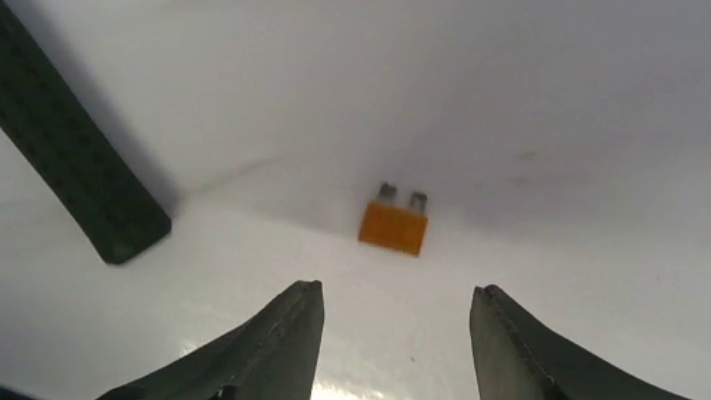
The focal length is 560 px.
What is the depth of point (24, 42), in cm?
14.2
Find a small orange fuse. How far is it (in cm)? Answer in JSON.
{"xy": [394, 227], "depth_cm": 16.8}
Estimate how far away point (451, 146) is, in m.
0.162
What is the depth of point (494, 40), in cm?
15.4
